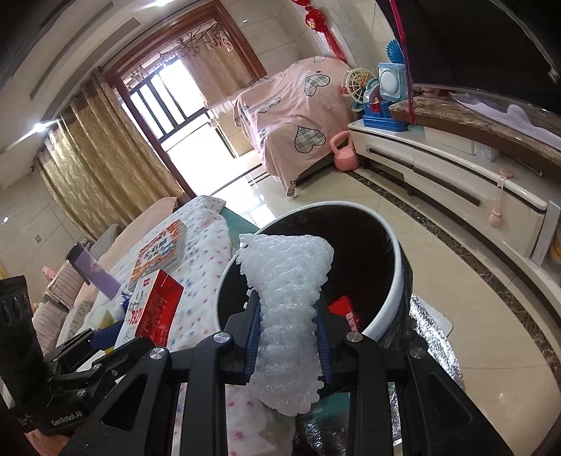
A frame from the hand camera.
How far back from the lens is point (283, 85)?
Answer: About 138.5 centimeters from the camera.
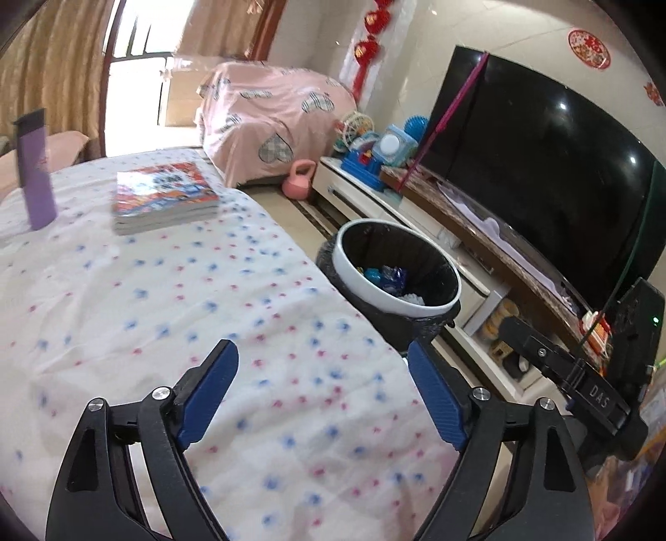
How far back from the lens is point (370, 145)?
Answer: About 128.1 centimeters from the camera.
